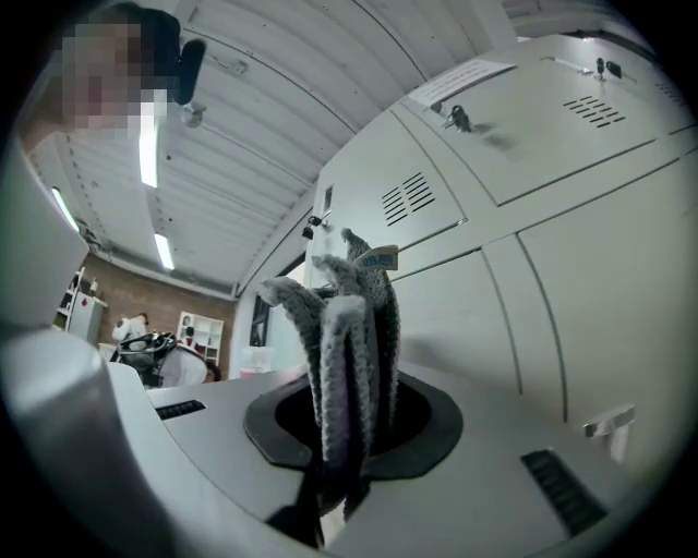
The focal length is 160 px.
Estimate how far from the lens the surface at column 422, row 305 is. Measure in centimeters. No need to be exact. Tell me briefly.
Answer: Along the camera's viewing axis, the surface at column 422, row 305 is 14 cm out.
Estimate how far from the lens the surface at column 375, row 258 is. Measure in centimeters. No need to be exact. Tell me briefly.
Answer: Along the camera's viewing axis, the surface at column 375, row 258 is 8 cm out.
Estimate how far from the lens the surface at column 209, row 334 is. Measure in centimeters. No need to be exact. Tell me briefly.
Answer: Along the camera's viewing axis, the surface at column 209, row 334 is 307 cm out.
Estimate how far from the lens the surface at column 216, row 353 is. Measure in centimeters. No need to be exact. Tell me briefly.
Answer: Along the camera's viewing axis, the surface at column 216, row 353 is 303 cm out.
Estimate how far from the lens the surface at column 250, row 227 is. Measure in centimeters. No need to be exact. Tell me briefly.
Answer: Along the camera's viewing axis, the surface at column 250, row 227 is 210 cm out.
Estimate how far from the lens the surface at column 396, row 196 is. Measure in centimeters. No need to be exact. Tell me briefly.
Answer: Along the camera's viewing axis, the surface at column 396, row 196 is 20 cm out.
